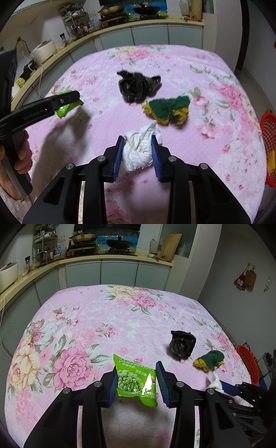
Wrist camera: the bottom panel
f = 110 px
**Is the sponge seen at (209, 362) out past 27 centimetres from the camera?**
No.

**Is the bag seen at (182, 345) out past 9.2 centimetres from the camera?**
Yes.

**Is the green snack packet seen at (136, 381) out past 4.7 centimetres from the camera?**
Yes.

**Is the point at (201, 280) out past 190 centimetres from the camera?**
No.

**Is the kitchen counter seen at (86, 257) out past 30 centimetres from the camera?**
Yes.

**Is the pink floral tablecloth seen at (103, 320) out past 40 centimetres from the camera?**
No.

